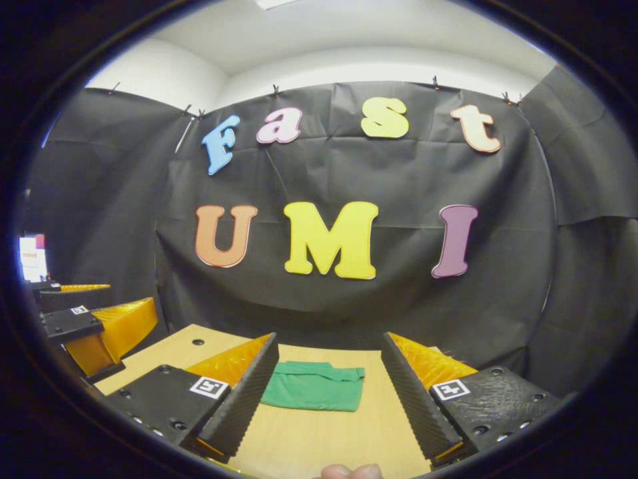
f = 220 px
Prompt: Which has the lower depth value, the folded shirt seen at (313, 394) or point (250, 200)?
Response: the folded shirt seen at (313, 394)

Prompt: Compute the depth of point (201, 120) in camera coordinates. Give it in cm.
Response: 100.2 cm

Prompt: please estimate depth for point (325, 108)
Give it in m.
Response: 0.802 m

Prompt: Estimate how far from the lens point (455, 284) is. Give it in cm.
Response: 67.2 cm

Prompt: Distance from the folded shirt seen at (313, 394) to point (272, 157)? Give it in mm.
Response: 1007 mm

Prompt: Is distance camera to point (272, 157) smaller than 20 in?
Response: no

